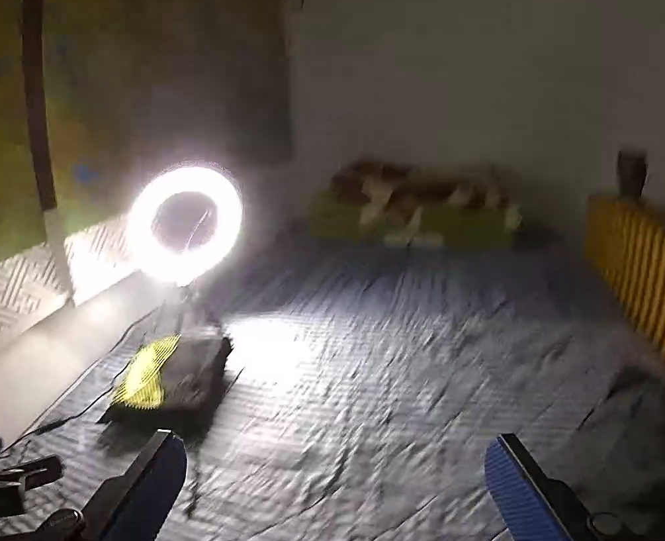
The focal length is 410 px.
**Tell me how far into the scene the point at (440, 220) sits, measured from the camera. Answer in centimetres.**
It's about 157.8 cm away.

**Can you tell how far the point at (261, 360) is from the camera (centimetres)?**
Maybe 88.4 cm.

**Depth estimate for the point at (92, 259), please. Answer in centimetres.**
About 84.2 cm from the camera.

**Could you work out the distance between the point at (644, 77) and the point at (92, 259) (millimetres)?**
It comes to 2539 mm.

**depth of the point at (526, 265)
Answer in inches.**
Estimated at 52.1 in.

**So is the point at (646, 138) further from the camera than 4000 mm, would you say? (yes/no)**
No.

